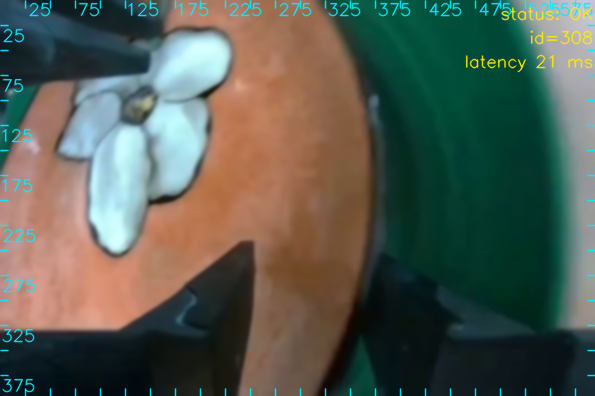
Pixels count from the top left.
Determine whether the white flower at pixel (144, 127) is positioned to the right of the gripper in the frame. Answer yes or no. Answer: no
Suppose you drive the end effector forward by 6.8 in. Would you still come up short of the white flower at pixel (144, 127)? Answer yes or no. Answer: no
